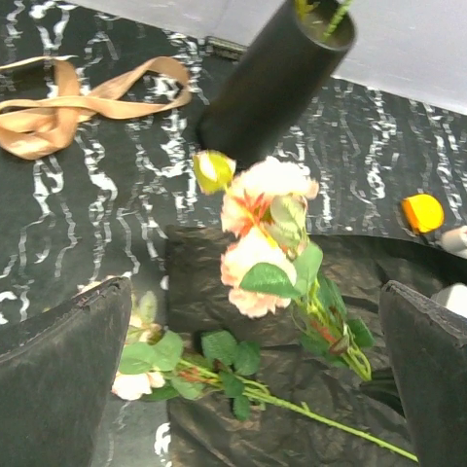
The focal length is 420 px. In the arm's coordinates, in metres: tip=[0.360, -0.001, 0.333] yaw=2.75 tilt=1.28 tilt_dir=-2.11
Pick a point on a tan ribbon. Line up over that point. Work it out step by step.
Tan ribbon: pixel (51, 102)
Where the gripper would land: (120, 357)
Error right in the picture ≈ -0.105 m
Error up in the picture ≈ 0.257 m
Picture right, in the arm's axes = (cos(yaw), sin(yaw)) = (cos(2.75), sin(2.75)) = (-0.924, 0.382)
Picture up, in the arm's axes = (-sin(yaw), cos(yaw)) = (-0.382, -0.924)
Move = error right × picture right + error up × picture up = -0.105 × (-0.924, 0.382) + 0.257 × (-0.382, -0.924) = (-0.001, -0.278) m
Goal = tip + move = (0.360, -0.001) + (-0.001, -0.278) = (0.359, -0.279) m
Length of the move = √((-0.001)² + (-0.278)²) = 0.278 m
Lined up to begin with (within 0.02 m)? 0.278 ≥ 0.02, so no
